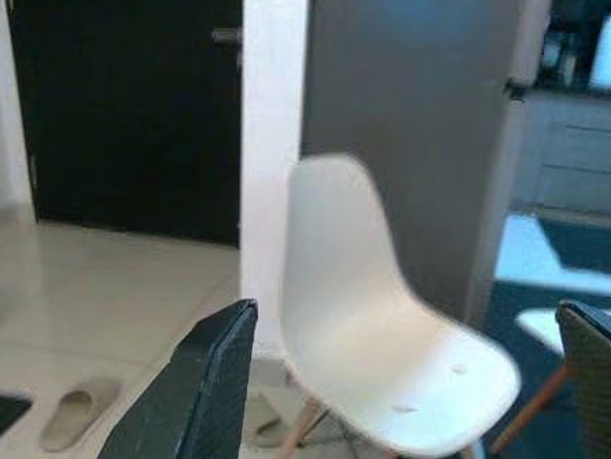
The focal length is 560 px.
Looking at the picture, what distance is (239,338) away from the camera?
0.326 feet

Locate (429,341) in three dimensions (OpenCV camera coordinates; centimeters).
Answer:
(22.2, 20.1, 98.4)

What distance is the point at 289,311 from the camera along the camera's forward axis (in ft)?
2.994

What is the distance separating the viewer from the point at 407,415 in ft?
2.664

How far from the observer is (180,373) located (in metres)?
0.086

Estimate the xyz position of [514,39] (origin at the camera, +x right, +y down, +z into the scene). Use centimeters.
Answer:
(41.3, -37.7, 108.6)

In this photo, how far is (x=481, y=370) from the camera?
912 millimetres

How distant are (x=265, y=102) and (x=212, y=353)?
1198 mm

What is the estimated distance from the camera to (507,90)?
1.114m

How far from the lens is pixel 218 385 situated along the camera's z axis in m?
0.085

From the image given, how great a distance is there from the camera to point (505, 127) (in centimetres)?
114.2

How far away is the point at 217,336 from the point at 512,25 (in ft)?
3.771

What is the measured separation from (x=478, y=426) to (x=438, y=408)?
0.210 ft

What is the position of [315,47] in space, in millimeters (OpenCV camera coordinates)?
(22, -379, 1173)

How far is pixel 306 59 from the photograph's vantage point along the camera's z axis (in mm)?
1187
